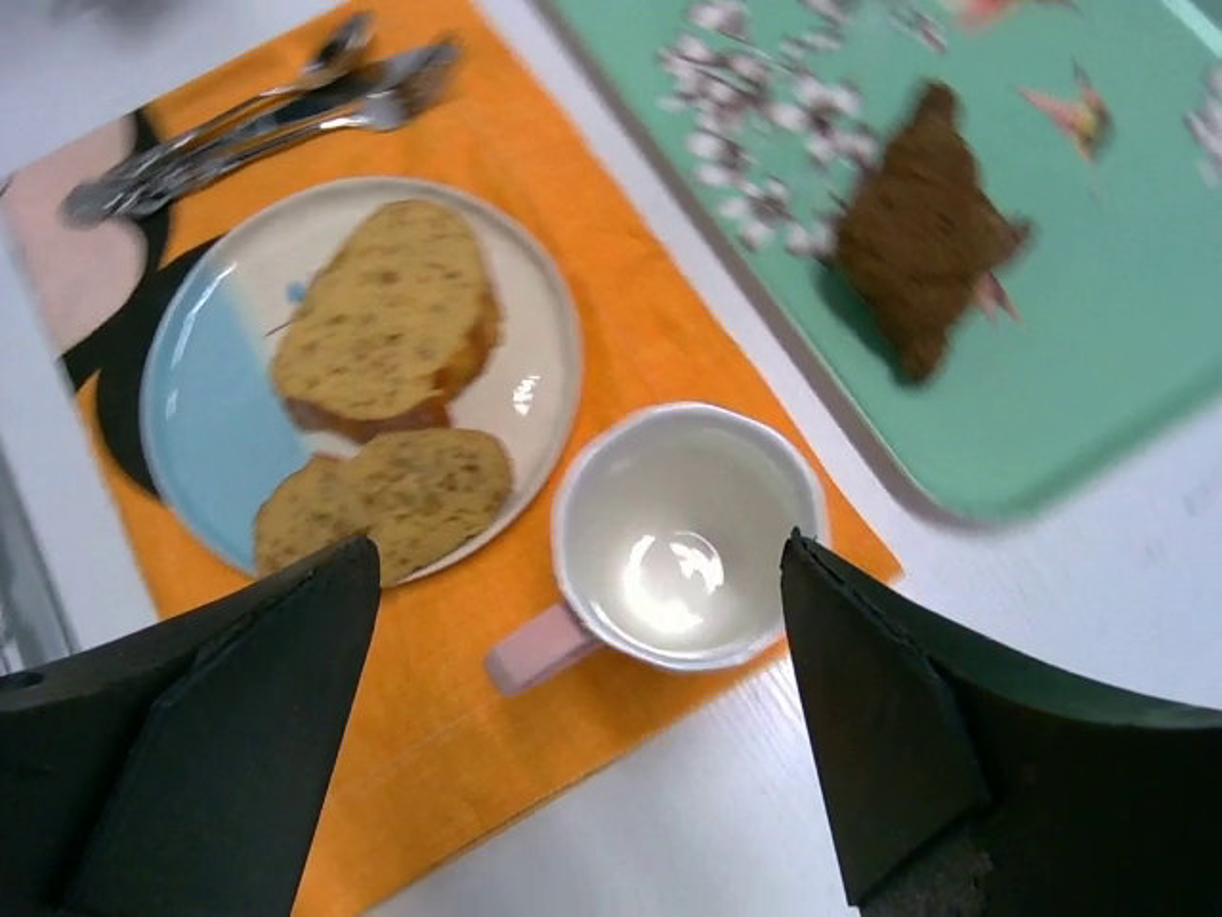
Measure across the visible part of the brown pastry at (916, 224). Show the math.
Physical size ≈ 7.0 cm
Opposite edges: (859, 185), (991, 277)
Apparent size = √((991 − 859)² + (277 − 185)²) = 161 px
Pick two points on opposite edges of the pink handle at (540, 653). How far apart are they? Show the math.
Physical size ≈ 1.7 cm
Opposite edges: (524, 626), (553, 673)
Apparent size = √((553 − 524)² + (673 − 626)²) = 55 px
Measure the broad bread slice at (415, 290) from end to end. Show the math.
Physical size ≈ 11.5 cm
Opposite edges: (336, 431), (459, 215)
Apparent size = √((459 − 336)² + (431 − 215)²) = 249 px
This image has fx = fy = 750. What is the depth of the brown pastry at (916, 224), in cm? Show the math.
Distance from the camera = focal length × physical size ÷ apparent size = 750 × 7.0 ÷ 161 = 32.6 cm
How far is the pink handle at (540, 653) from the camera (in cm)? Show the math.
Distance from the camera = focal length × physical size ÷ apparent size = 750 × 1.7 ÷ 55 = 23.2 cm
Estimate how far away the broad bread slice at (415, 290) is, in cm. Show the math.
Distance from the camera = focal length × physical size ÷ apparent size = 750 × 11.5 ÷ 249 = 34.6 cm
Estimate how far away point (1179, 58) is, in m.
0.39
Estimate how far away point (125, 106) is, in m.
0.42
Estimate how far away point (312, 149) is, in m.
0.40
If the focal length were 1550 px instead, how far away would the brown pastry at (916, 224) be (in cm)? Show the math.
Distance from the camera = focal length × physical size ÷ apparent size = 1550 × 7.0 ÷ 161 = 67.4 cm
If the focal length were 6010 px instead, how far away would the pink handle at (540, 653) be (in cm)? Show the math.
Distance from the camera = focal length × physical size ÷ apparent size = 6010 × 1.7 ÷ 55 = 185.8 cm
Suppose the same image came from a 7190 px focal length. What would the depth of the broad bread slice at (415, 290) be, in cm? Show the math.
Distance from the camera = focal length × physical size ÷ apparent size = 7190 × 11.5 ÷ 249 = 332.1 cm
